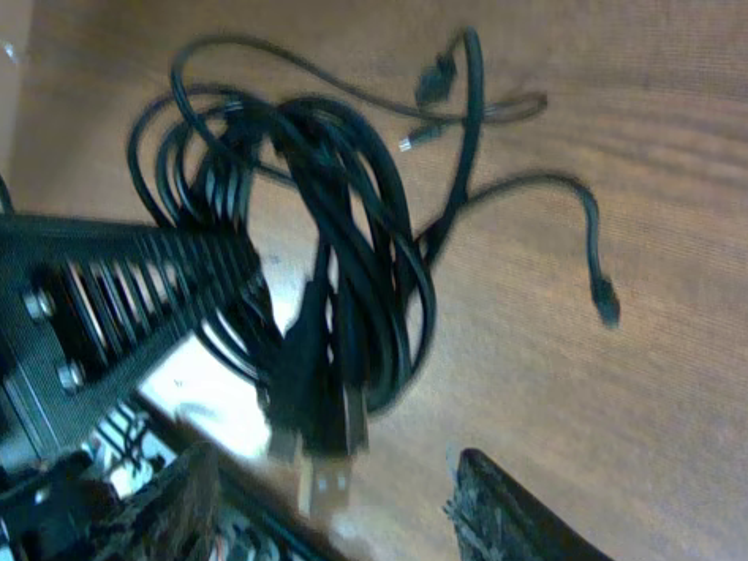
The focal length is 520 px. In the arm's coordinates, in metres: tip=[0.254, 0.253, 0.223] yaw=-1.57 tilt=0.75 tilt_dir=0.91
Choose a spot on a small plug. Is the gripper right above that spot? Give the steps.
Small plug: pixel (603, 291)
Where the gripper would land: (594, 351)
Gap right in the image ≈ 0.004 m
Gap up in the image ≈ 0.033 m
Image right, in the arm's axes = (cos(yaw), sin(yaw)) = (cos(-1.57), sin(-1.57)) = (0.001, -1.000)
Image up, in the arm's axes = (-sin(yaw), cos(yaw)) = (1.000, 0.001)
Move = gap right · image right + gap up · image up = 0.004 · (0.001, -1.000) + 0.033 · (1.000, 0.001) = (0.033, -0.004) m
Goal = tip + move = (0.254, 0.253) + (0.033, -0.004) = (0.287, 0.249) m
Length of the move = √(0.033² + (-0.004)²) = 0.033 m
Lined up (within 0.02 m)? 0.033 ≥ 0.02, so no
